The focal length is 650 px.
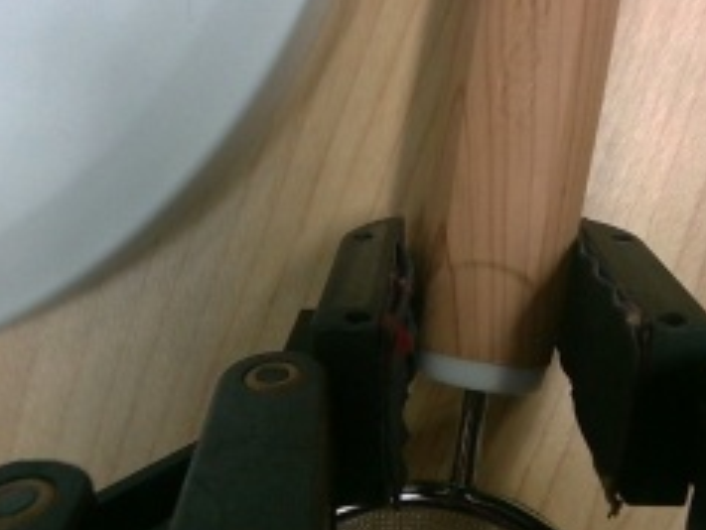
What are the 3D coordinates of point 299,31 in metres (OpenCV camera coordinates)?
(-0.008, -0.037, 0.103)

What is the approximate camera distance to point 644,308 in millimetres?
70

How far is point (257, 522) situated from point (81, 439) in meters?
0.082

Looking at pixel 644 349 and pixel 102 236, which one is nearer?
pixel 644 349

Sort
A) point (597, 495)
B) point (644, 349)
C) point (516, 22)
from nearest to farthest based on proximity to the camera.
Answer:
point (644, 349)
point (516, 22)
point (597, 495)

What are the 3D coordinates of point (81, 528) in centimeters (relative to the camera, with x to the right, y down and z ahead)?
(-2.4, 2.3, 6.1)

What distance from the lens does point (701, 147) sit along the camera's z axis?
0.105 metres

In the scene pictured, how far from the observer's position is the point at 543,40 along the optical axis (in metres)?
0.087

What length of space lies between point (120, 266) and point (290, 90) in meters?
0.043

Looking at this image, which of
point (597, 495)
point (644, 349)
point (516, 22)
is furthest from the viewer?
point (597, 495)

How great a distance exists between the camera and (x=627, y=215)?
108 mm

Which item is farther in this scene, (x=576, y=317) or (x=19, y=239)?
(x=19, y=239)

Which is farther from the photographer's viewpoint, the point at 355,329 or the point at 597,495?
the point at 597,495

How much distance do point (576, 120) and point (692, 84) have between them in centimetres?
4.0

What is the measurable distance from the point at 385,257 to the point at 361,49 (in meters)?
0.041

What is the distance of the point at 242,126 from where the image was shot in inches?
4.15

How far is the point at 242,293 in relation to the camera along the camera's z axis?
117 millimetres

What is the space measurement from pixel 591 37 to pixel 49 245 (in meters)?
0.087

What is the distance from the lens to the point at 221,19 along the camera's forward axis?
0.099 meters

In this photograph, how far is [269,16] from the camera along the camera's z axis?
0.321 ft

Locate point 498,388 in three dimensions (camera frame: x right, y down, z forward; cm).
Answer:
(2.0, 1.7, 8.7)

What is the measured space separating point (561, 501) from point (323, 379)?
7.1cm

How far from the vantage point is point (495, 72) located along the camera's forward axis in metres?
0.080
